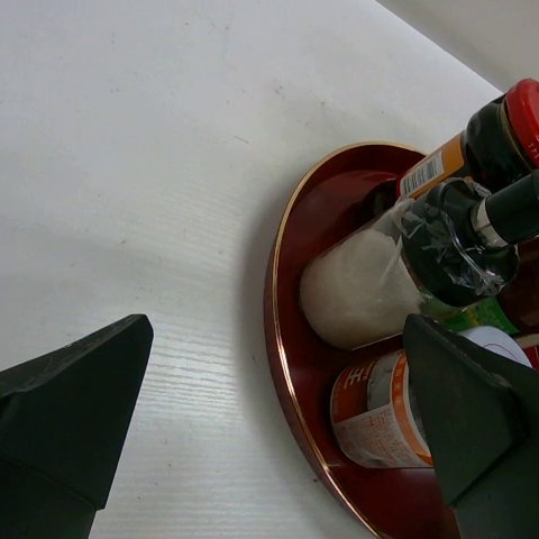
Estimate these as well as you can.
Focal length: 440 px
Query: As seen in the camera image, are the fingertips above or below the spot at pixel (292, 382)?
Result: Above.
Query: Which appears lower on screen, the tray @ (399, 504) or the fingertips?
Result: The tray @ (399, 504).
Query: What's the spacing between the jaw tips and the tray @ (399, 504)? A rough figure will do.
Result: About 173 mm.
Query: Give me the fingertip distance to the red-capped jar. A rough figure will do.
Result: About 166 mm.
